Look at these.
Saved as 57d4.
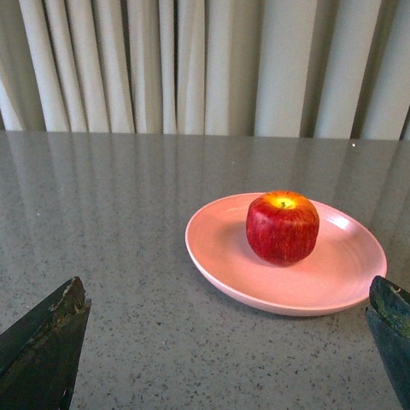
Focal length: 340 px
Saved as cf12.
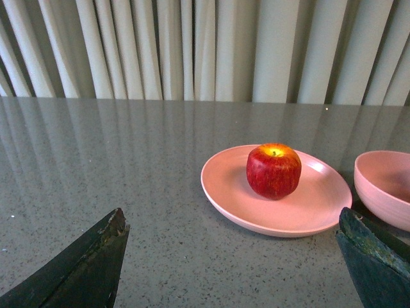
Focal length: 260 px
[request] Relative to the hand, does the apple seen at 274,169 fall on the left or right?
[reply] right
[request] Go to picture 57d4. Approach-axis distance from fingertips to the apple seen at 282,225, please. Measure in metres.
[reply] 0.184 m
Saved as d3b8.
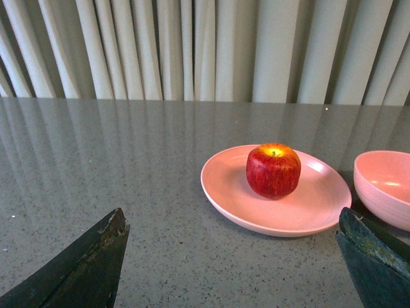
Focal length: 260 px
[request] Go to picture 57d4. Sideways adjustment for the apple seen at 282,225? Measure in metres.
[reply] 0.075 m to the right
